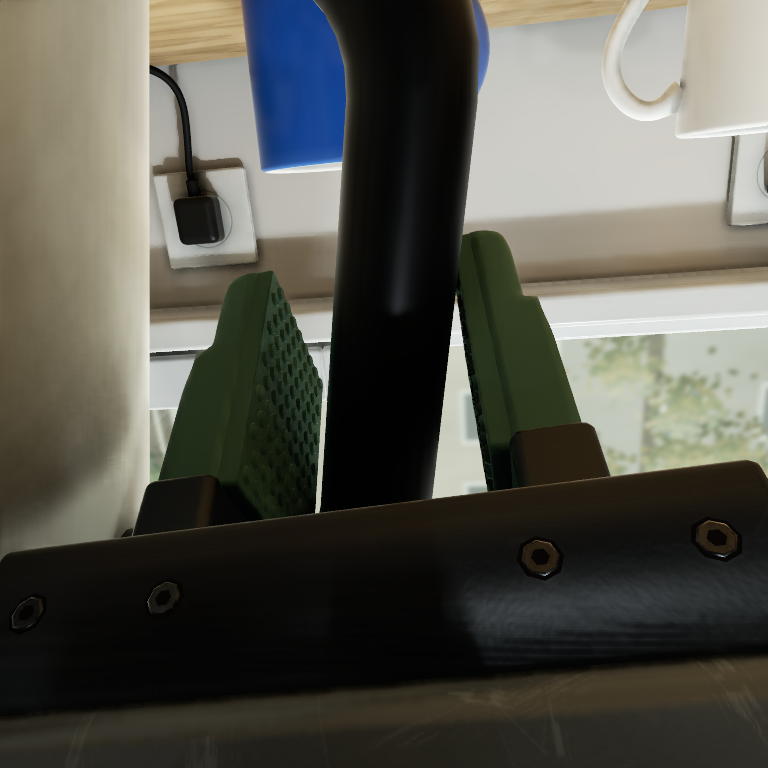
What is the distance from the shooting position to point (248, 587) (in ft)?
0.215

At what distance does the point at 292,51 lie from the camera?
23.0cm

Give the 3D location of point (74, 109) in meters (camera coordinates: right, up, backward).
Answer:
(-0.050, 0.044, -0.093)

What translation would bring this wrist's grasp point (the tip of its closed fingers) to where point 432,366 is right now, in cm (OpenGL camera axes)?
(1.0, -1.2, 2.7)

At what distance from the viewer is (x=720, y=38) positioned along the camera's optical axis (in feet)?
0.805

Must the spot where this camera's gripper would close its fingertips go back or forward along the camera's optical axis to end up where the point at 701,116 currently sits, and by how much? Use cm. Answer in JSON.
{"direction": "forward", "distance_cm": 12.9}

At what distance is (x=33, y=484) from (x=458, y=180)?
0.091 metres

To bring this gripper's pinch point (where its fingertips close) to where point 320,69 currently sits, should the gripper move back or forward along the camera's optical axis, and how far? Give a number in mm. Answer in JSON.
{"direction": "forward", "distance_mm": 99}

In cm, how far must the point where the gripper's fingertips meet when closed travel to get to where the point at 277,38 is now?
16.6

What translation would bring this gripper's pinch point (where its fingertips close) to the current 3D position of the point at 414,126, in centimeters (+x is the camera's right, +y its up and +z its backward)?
(0.6, 2.5, 4.3)

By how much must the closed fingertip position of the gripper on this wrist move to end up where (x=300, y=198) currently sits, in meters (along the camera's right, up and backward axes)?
(-0.075, 0.153, -0.387)

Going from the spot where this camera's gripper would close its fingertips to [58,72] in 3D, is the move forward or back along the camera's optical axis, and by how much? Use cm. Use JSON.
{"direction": "back", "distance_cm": 4.2}

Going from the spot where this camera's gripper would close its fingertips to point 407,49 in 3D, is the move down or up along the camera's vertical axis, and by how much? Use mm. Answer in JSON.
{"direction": "up", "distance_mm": 34}

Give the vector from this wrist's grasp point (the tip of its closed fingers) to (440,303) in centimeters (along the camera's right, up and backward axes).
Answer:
(1.1, -0.1, 3.1)

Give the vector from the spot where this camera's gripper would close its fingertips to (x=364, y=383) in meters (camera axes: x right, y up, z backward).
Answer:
(-0.002, -0.015, 0.028)

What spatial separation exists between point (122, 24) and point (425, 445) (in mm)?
94

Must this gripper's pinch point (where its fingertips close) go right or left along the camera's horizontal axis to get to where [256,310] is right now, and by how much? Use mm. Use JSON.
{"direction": "left", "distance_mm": 24}

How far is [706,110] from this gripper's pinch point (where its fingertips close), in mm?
221

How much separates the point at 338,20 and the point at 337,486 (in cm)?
8.0

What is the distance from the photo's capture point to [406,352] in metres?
0.100
